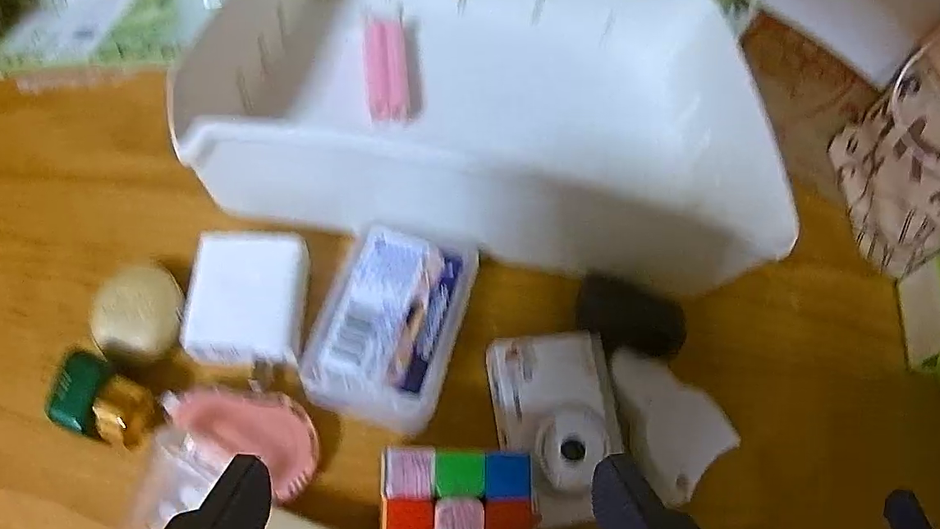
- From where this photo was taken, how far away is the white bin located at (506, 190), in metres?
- Looking through the camera, the white bin located at (506, 190) is about 0.200 m away.
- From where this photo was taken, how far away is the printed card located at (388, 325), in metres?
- Looking through the camera, the printed card located at (388, 325) is about 0.214 m away.
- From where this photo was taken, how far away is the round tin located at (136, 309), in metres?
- Looking through the camera, the round tin located at (136, 309) is about 0.218 m away.
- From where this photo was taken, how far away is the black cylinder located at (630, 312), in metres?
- Looking through the camera, the black cylinder located at (630, 312) is about 0.242 m away.
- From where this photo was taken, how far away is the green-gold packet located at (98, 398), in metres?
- Looking through the camera, the green-gold packet located at (98, 398) is about 0.186 m away.
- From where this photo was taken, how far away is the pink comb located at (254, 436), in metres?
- Looking through the camera, the pink comb located at (254, 436) is about 0.207 m away.
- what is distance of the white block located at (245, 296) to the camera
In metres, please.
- The image puts the white block located at (245, 296) at a depth of 0.214 m.
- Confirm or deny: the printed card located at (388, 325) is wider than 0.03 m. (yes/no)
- Yes
